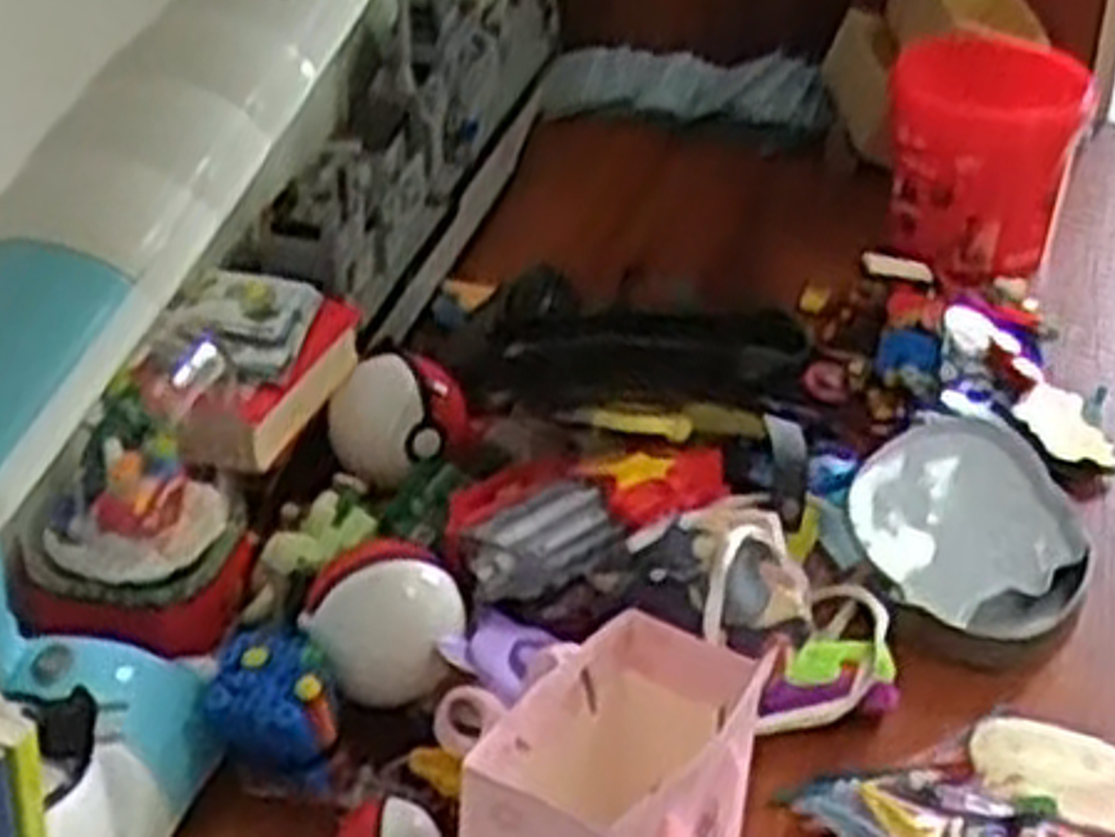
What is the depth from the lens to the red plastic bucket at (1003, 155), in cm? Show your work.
Edge pixels: (987, 35), (987, 281)
Actual size across the view ~ 16.8 cm
Size in pixels = 281 - 35 = 246 px
Focal length ~ 1750 px
Depth = focal length * actual size / size in pixels = 1750 * 16.8 / 246 = 119.5 cm
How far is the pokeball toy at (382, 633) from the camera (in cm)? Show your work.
Edge pixels: (382, 538), (382, 709)
Actual size across the view ~ 7.9 cm
Size in pixels = 709 - 538 = 171 px
Depth = focal length * actual size / size in pixels = 1750 * 7.9 / 171 = 80.8 cm
